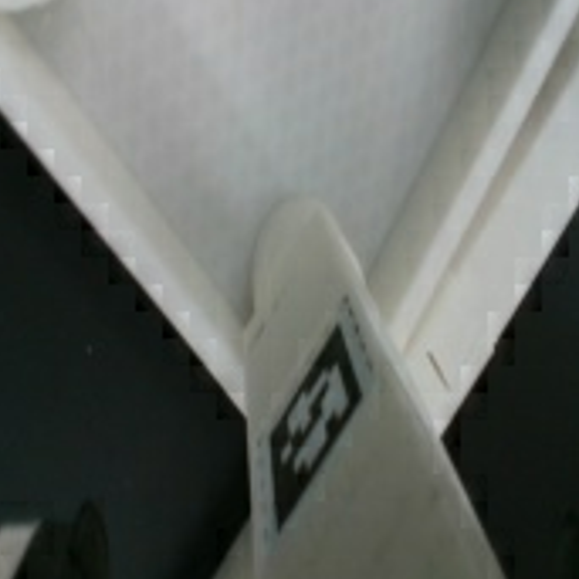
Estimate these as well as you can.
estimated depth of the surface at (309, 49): 17 centimetres.
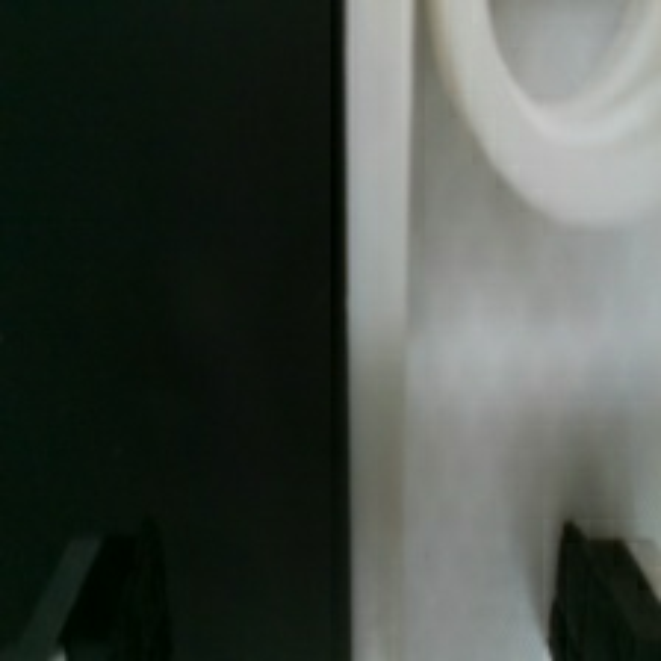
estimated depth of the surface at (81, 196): 9 centimetres.
